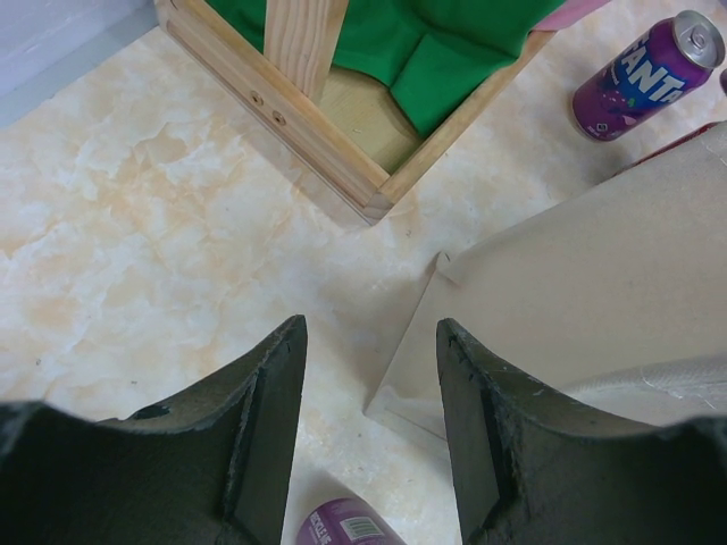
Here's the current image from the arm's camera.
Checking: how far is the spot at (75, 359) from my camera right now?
11.3in
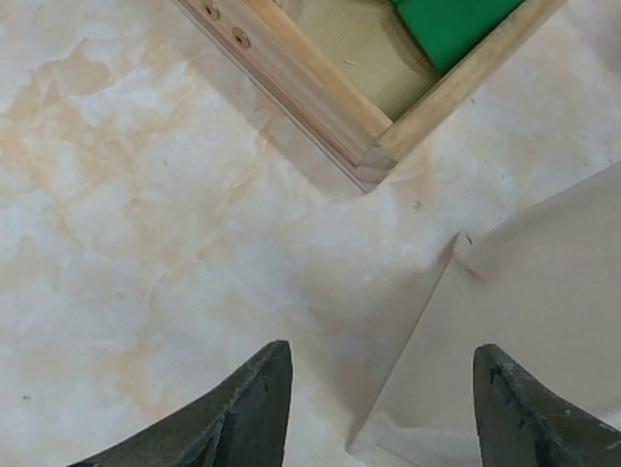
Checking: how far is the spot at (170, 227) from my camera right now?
13.1in
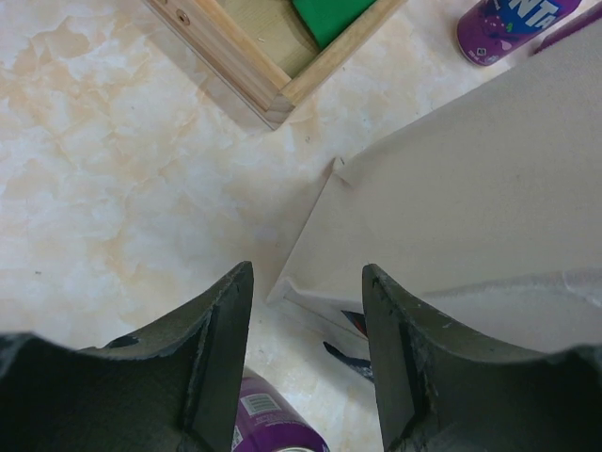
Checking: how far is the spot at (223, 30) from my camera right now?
10.3in
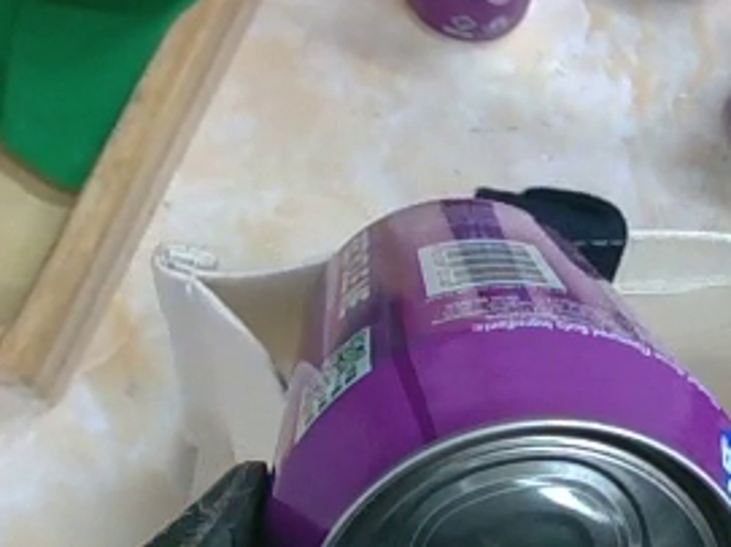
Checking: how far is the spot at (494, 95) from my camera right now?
20.8in
